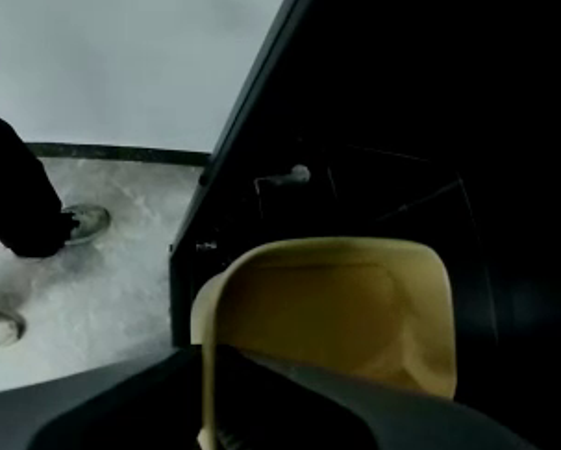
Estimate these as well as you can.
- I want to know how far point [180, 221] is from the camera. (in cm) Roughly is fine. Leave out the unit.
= 86
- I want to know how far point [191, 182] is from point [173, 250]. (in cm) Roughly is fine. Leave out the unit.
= 31
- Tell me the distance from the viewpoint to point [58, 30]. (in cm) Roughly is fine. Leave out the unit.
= 35
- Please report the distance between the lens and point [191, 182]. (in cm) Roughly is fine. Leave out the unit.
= 91
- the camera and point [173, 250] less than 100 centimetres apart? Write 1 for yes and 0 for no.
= 1
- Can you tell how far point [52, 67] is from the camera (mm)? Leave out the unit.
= 416
